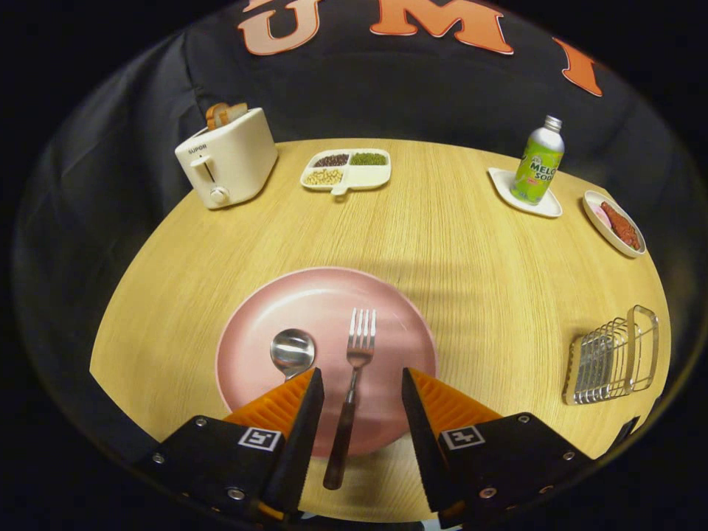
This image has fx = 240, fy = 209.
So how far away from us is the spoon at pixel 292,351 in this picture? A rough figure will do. It's roughly 21 centimeters from the lens.
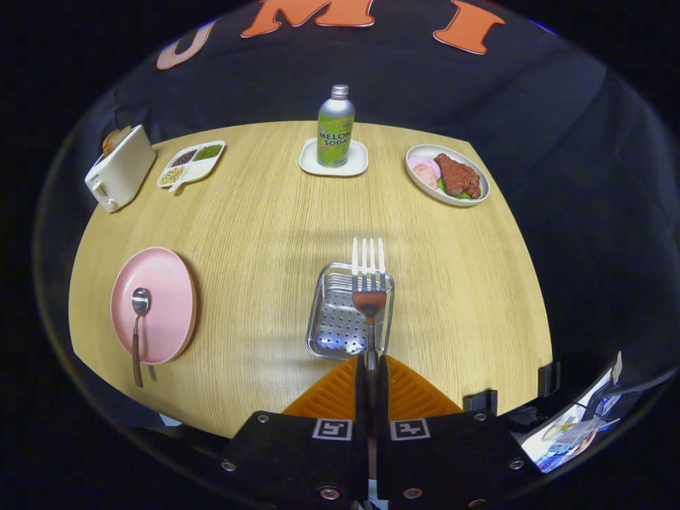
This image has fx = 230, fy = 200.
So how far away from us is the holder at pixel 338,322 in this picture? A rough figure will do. It's roughly 27 centimeters from the lens.
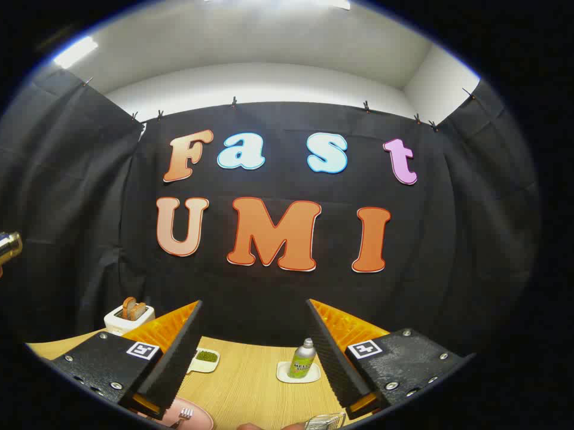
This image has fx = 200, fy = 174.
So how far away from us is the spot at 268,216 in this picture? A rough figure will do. It's roughly 81 centimeters from the lens.
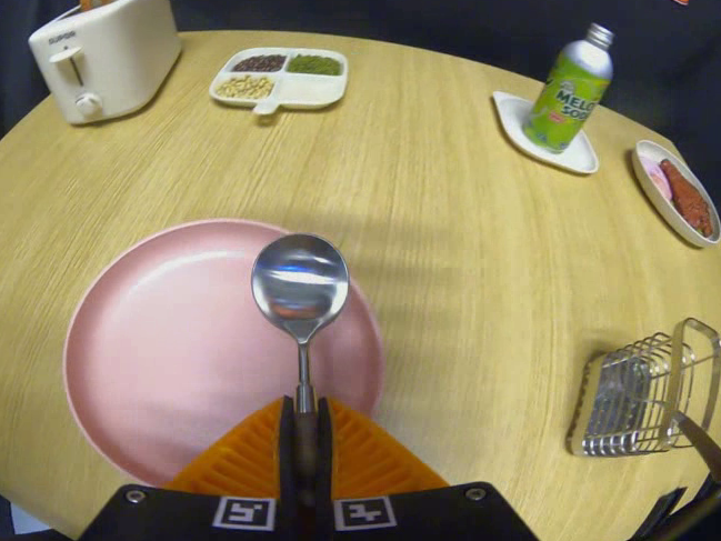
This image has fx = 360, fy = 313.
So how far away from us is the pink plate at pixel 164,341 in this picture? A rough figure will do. It's roughly 22 centimeters from the lens.
